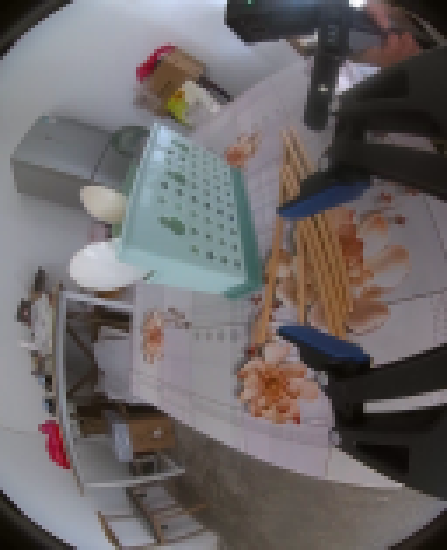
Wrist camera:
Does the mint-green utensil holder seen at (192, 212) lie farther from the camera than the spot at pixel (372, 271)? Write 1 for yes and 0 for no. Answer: 1
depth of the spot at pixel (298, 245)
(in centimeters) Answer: 18.9
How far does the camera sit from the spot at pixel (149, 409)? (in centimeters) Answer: 115.1
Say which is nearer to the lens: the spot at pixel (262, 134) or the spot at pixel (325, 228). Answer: spot at pixel (325, 228)
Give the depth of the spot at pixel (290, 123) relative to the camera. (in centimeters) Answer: 23.2
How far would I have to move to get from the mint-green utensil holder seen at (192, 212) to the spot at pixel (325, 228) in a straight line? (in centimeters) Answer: 12.0
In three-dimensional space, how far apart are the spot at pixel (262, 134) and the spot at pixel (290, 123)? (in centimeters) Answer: 5.1
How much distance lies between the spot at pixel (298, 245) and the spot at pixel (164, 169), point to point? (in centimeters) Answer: 14.6
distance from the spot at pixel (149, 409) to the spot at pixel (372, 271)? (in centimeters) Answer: 152.4
